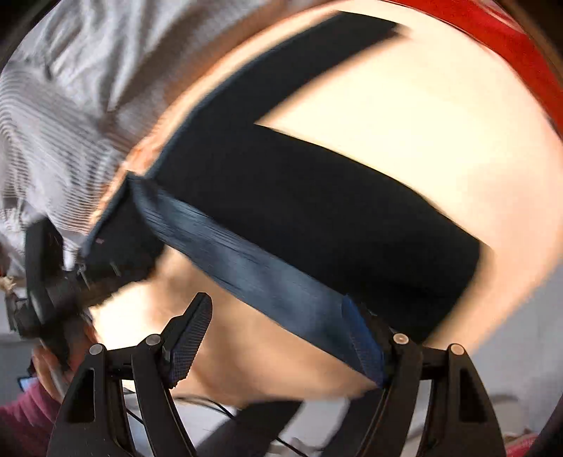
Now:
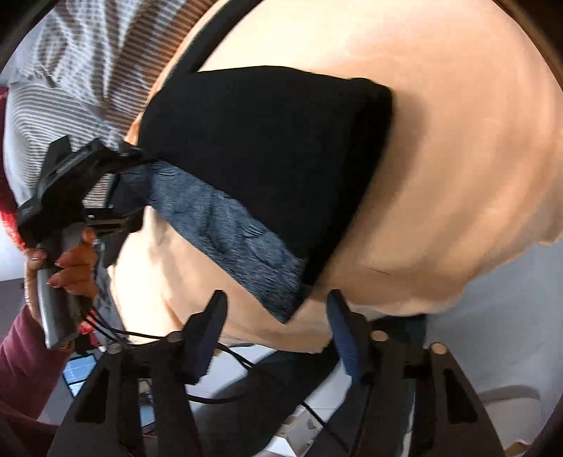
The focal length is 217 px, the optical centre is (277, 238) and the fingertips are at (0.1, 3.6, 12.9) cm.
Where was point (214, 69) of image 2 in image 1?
[282, 131]
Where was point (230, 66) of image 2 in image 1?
[305, 137]
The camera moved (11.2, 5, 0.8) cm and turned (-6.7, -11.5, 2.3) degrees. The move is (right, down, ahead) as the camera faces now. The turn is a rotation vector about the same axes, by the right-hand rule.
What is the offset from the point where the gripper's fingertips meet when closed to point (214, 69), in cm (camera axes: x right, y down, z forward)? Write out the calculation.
Same point in image 1: (282, 131)
Lens distortion: too large to triangulate
Depth ≈ 17.5 cm
Right of the camera ≈ -6.9 cm
Down from the camera ≈ -18.5 cm
Offset = (right, down, depth) − fingertips = (-6.9, -18.5, 17.5) − (0.1, 3.6, 12.9) = (-7.0, -22.1, 4.6) cm
Between the fingers? no
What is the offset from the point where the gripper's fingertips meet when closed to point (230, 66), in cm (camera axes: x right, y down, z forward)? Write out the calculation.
Same point in image 1: (305, 137)
Lens distortion: too large to triangulate
Depth ≈ 15.8 cm
Right of the camera ≈ -4.6 cm
Down from the camera ≈ -16.8 cm
Offset = (right, down, depth) − fingertips = (-4.6, -16.8, 15.8) − (0.1, 3.6, 12.9) = (-4.7, -20.4, 2.9) cm
Between the fingers? no
